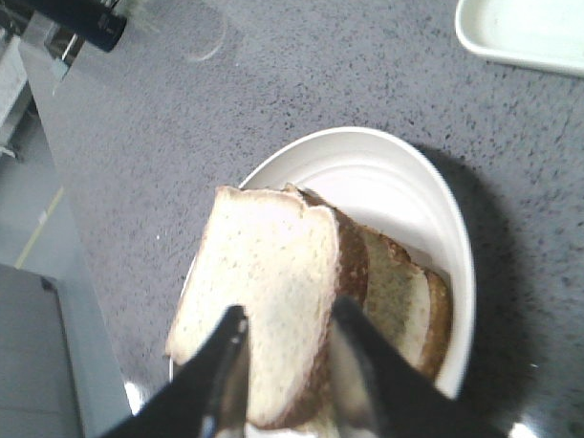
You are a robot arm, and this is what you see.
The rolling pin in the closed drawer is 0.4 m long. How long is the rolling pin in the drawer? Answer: 0.4 m
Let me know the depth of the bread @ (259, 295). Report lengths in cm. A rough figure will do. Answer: 22 centimeters
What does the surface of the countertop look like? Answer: dark grey with fine speckles
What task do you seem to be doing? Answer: You seem to be handling slices of bread on a plate.
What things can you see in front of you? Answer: bread slices, a white plate, a pale tray, a countertop
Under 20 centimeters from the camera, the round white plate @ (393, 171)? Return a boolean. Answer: false
